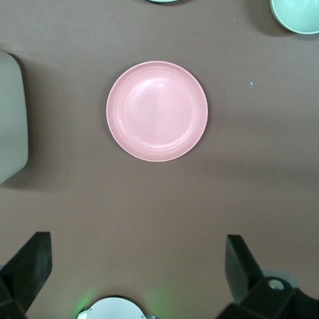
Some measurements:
Input: Does the width of the pale pink plate at (157, 110) exceed 10 cm?
Output: Yep
Input: How much distance separates the camera from the pale pink plate at (157, 110) (cm)? Reply in plain English.
Output: I'd say 59.7 cm.
